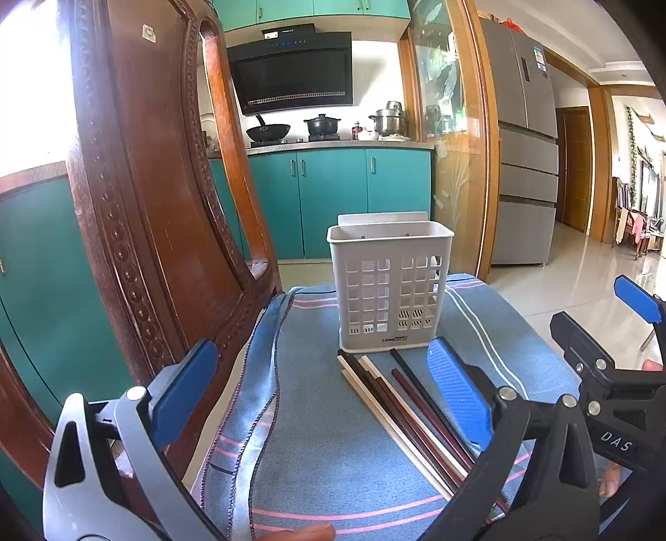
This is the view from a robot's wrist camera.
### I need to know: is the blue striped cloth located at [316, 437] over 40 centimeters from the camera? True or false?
False

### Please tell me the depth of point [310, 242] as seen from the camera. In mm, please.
The depth is 1617 millimeters.

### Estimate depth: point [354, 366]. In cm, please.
It's about 28.5 centimeters away.

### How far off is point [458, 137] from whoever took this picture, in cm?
I'd estimate 102.1 centimeters.

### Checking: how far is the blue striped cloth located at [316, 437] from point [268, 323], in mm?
Best guess: 184 millimeters.

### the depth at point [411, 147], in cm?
Approximately 134.3 centimeters.

